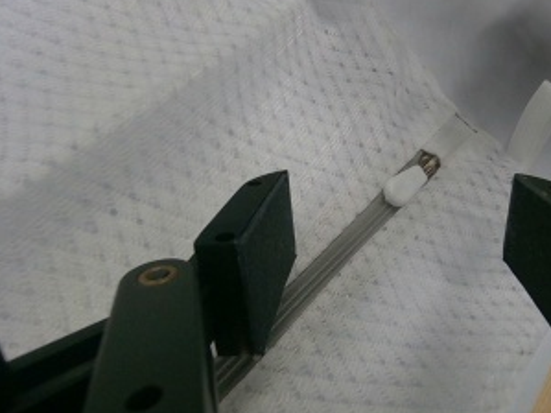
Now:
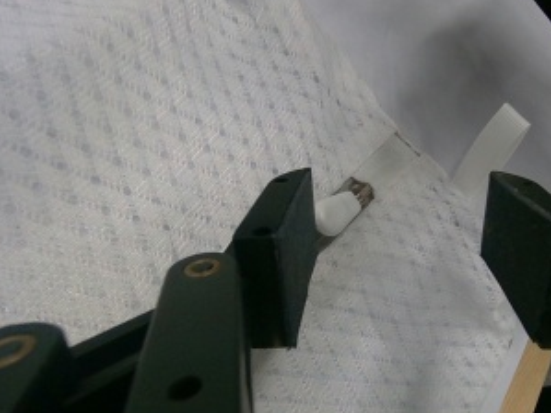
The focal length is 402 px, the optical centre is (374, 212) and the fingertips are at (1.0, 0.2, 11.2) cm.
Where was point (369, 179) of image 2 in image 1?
[436, 151]
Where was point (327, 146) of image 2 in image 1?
[400, 125]
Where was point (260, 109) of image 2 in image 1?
[348, 99]
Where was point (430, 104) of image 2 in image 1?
[486, 87]
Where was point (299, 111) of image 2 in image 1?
[378, 98]
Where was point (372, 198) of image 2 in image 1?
[439, 166]
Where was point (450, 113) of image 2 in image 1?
[505, 94]
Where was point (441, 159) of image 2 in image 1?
[496, 133]
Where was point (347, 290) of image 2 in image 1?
[407, 256]
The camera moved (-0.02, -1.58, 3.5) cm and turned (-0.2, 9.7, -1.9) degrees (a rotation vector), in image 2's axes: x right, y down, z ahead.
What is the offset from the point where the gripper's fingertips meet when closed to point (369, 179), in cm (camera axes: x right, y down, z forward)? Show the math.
In image 1: (436, 151)
Lens distortion: small
With the camera's turn undone = (436, 151) rotated by (0.2, -9.7, 1.9) degrees = (369, 151)
Shift in y = 151 − 179 = -28 px
Pixels from centre = 151 − 212 = -61 px
Depth = (focal length × move down − pixels from centre × move ahead) ÷ shift = (402 × (-1.58) − (-61) × 3.5) ÷ (-28) = (-635.16 − (-213.5)) ÷ (-28) = -421.66 ÷ (-28) = 15.1 cm
Right of the camera = (x − centre x) × depth ÷ focal length = (369 − 374) × 15.1 ÷ 402 = -0.2 cm
Down from the camera = (y − centre y) × depth ÷ focal length = (179 − 212) × 15.1 ÷ 402 = -1.2 cm
Offset = (right, down, depth) − fingertips = (-0.2, -1.2, 15.1) − (1.0, 0.2, 11.2) = (-1.2, -1.4, 3.9) cm
Between the fingers? no
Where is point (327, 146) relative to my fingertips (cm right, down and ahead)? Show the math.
In image 1: (400, 125)
Lens distortion: small
With the camera's turn undone = (400, 125) rotated by (0.2, -9.7, 1.9) degrees = (335, 123)
Shift in y = 123 − 146 = -23 px
Pixels from centre = 123 − 212 = -89 px
Depth = (focal length × move down − pixels from centre × move ahead) ÷ shift = (402 × (-1.58) − (-89) × 3.5) ÷ (-23) = (-635.16 − (-311.5)) ÷ (-23) = -323.66 ÷ (-23) = 14.1 cm
Right of the camera = (x − centre x) × depth ÷ focal length = (327 − 374) × 14.1 ÷ 402 = -1.6 cm
Down from the camera = (y − centre y) × depth ÷ focal length = (146 − 212) × 14.1 ÷ 402 = -2.3 cm
Offset = (right, down, depth) − fingertips = (-1.6, -2.3, 14.1) − (1.0, 0.2, 11.2) = (-2.6, -2.5, 2.9) cm
Between the fingers? no
